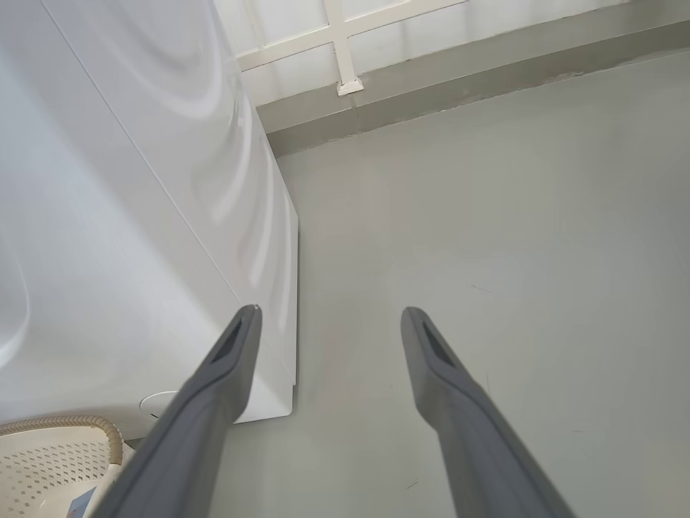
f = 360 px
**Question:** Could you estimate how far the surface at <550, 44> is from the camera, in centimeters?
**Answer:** About 84.9 cm

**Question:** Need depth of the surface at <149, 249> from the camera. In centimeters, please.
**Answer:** About 22.5 cm

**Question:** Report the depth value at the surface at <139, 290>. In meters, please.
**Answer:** About 0.246 m

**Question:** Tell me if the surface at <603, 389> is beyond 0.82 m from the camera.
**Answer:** No

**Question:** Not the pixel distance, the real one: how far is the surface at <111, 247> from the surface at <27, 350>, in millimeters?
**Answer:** About 170 mm

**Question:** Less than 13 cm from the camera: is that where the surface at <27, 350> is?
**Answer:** No

